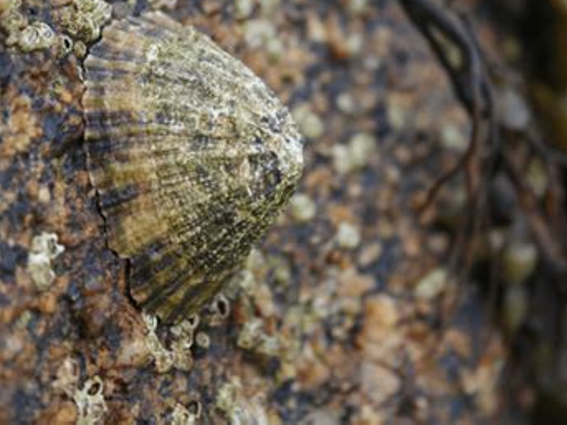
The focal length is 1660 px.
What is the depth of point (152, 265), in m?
0.21
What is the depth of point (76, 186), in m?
0.20
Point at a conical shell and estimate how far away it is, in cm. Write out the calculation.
Position in the image: (182, 159)
Edges: (159, 14), (205, 301)
Apparent size = √((205 - 159)² + (301 - 14)²) = 291 px
Actual size ≈ 3.6 cm
Distance = focal length · actual size / apparent size = 1660 · 3.6 / 291 = 20.5 cm
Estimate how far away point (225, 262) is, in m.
0.21
